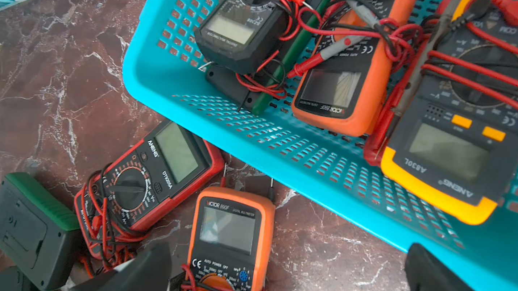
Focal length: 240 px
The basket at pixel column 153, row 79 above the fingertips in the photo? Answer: Yes.
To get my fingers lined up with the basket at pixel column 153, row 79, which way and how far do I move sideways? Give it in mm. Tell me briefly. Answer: Approximately 126mm to the left.
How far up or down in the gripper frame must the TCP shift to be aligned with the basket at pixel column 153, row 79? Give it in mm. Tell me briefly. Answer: Roughly 13mm up.
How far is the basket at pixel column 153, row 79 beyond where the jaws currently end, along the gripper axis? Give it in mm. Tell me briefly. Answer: 160mm in the pointing direction.
